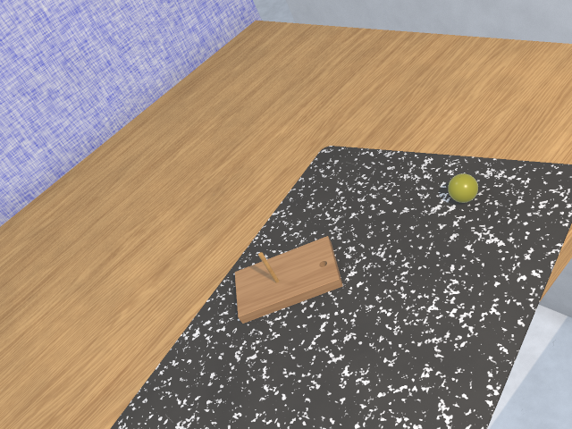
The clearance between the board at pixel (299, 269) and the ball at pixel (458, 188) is 12.1cm.
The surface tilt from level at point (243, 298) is 0°.
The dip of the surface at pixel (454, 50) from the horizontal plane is 0°.
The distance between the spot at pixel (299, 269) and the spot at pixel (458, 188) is 16.4cm.
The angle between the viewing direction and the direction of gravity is 52°.
